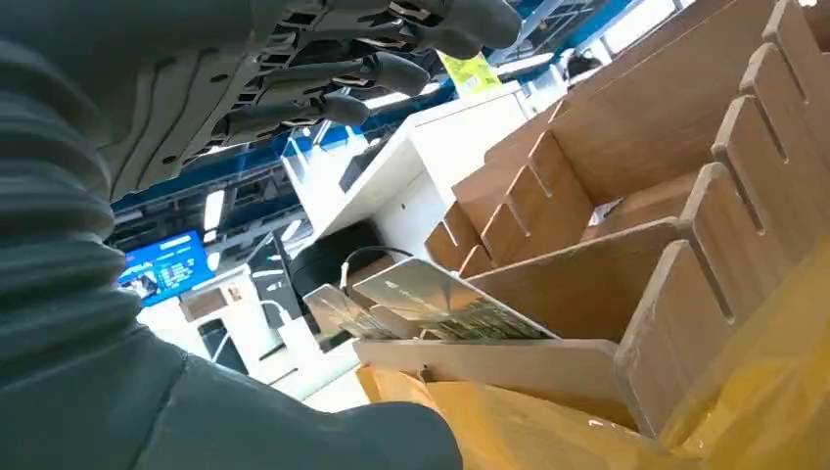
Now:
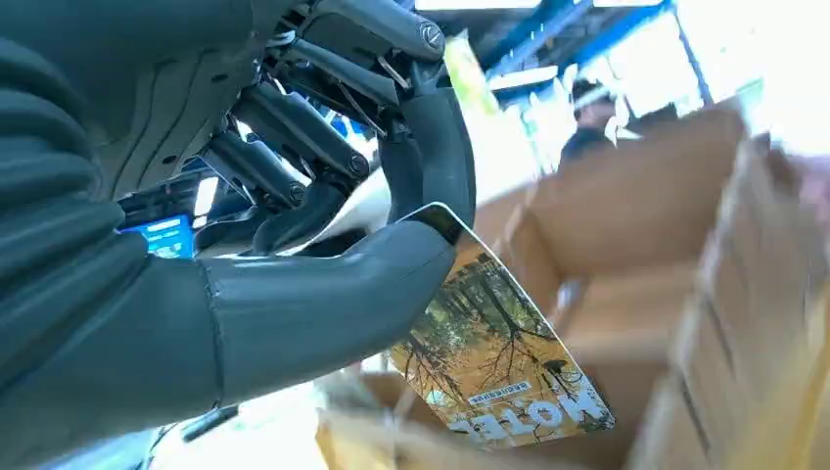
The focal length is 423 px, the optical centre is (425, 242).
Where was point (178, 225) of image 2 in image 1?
[189, 241]
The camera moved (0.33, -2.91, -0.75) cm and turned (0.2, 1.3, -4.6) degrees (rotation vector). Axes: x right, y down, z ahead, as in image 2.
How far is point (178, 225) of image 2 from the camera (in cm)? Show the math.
Same point in image 1: (189, 241)
Lens distortion: small
With the camera's turn undone = (189, 241) rotated by (-0.2, -1.3, 4.6) degrees = (177, 223)
Disparity in y = 223 - 225 = -2 px, too small to triangulate
Depth by eye ≈ 479.5 cm
